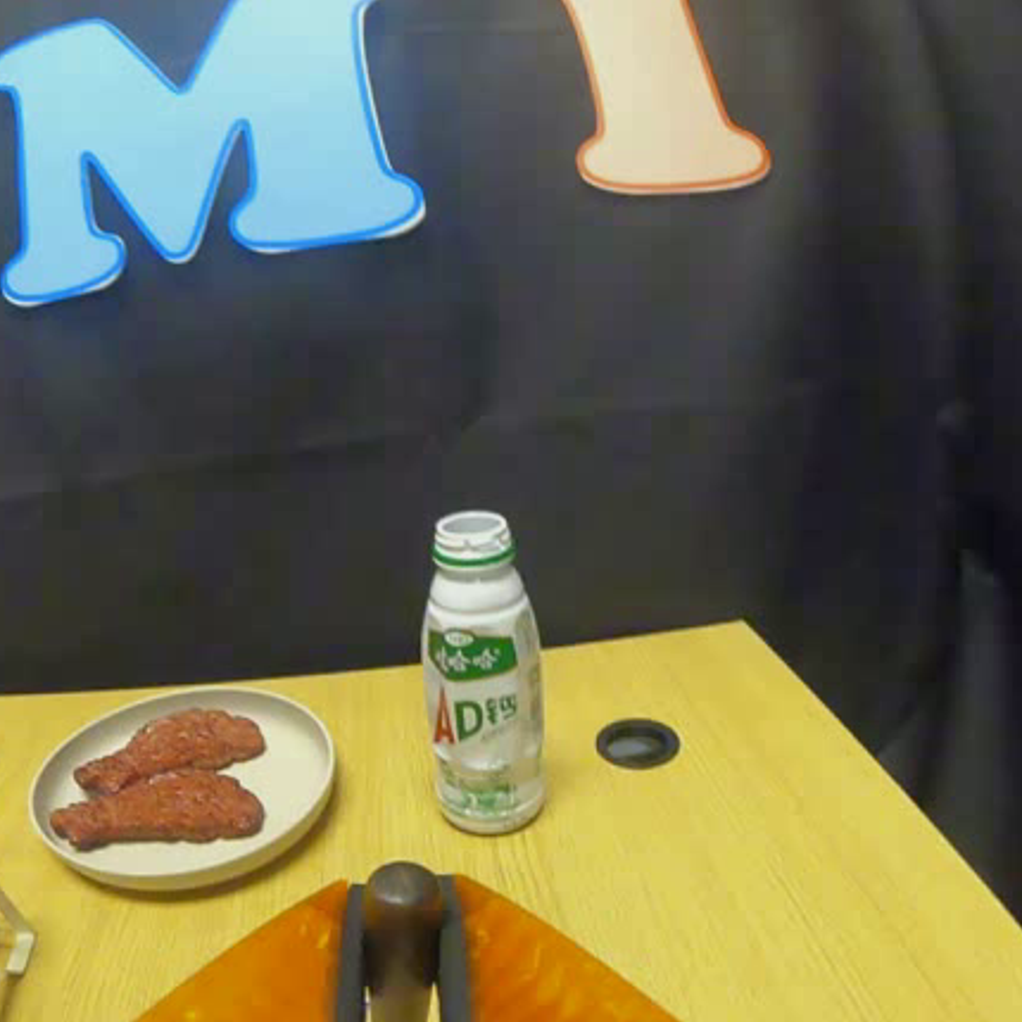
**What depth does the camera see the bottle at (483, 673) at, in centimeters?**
Approx. 38.2cm

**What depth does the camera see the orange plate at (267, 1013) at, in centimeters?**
Approx. 8.8cm

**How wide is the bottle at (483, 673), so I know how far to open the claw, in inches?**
Approx. 2.3in

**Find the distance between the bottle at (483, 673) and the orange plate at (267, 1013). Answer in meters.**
Approx. 0.300m

